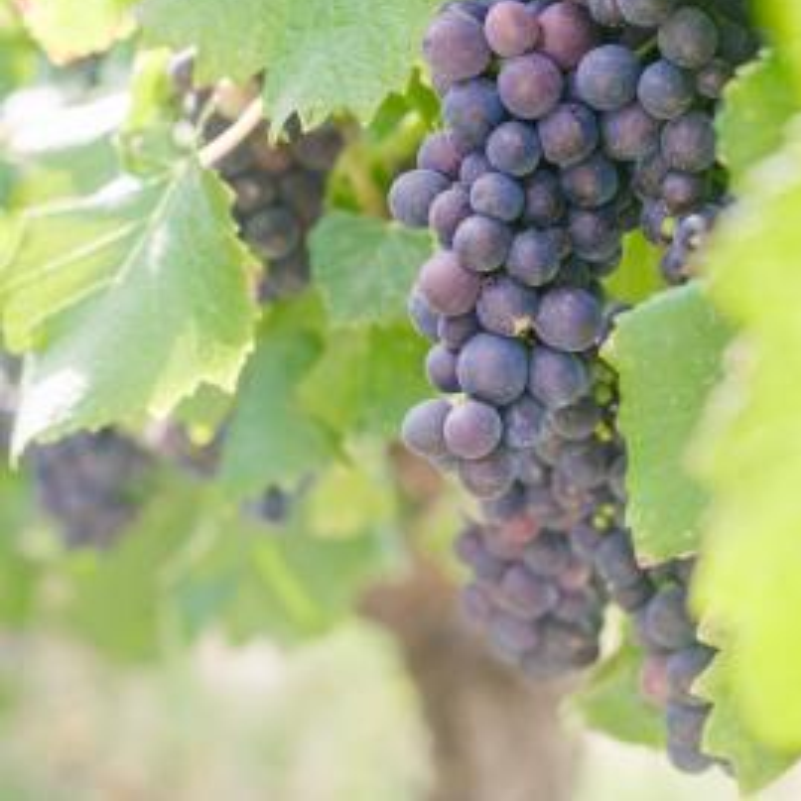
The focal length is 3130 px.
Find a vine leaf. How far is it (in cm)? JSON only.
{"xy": [665, 412], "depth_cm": 63.6}
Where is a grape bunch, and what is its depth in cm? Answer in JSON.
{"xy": [561, 212], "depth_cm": 64.6}
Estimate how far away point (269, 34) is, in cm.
71.9
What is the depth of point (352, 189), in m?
0.858
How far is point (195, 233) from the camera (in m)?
0.764
